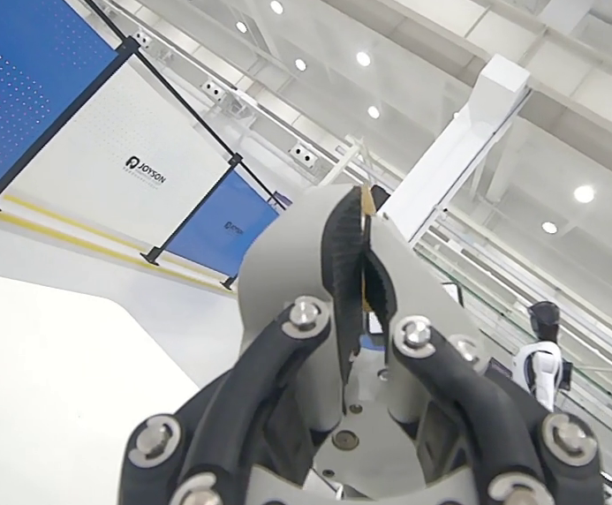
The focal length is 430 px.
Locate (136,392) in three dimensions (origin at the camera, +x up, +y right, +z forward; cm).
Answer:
(-17.4, -20.9, 57.1)

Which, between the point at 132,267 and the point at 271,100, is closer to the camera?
the point at 132,267

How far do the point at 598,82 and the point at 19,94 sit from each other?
4.586 meters

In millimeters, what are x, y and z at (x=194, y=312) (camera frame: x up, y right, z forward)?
(-448, -820, 3352)

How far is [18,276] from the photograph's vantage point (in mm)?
1975

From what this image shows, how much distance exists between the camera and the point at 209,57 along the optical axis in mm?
7463

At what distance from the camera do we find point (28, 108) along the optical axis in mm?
2236

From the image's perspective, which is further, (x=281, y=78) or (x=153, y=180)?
(x=281, y=78)

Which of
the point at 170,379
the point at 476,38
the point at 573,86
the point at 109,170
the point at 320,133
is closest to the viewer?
the point at 170,379

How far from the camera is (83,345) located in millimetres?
582

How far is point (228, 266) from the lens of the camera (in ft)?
15.776

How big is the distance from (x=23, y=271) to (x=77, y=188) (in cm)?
87.2

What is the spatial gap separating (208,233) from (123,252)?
3.050ft

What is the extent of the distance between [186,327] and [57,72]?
1.651 m

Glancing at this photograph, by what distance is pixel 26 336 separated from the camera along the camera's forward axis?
1.688 ft

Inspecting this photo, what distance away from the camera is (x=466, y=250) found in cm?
669.6

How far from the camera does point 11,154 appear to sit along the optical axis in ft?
7.654

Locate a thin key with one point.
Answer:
(368, 203)
